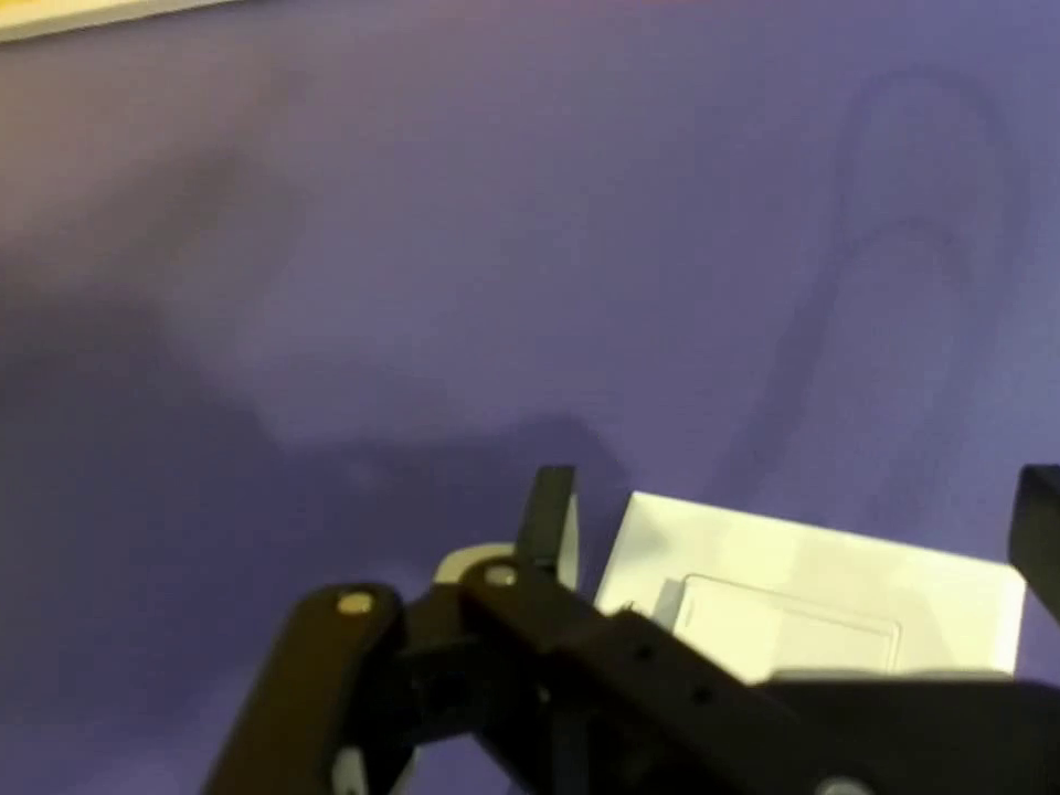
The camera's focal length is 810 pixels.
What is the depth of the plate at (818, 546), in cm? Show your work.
Physical size ≈ 12.1 cm
Edges: (606, 570), (1017, 649)
Size in the image = √((1017 − 606)² + (649 − 570)²) = 419 px
Distance from the camera = focal length × physical size ÷ size in the image = 810 × 12.1 ÷ 419 = 23.4 cm
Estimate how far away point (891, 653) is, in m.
0.22
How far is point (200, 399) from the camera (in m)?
0.39
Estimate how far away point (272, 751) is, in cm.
8.2
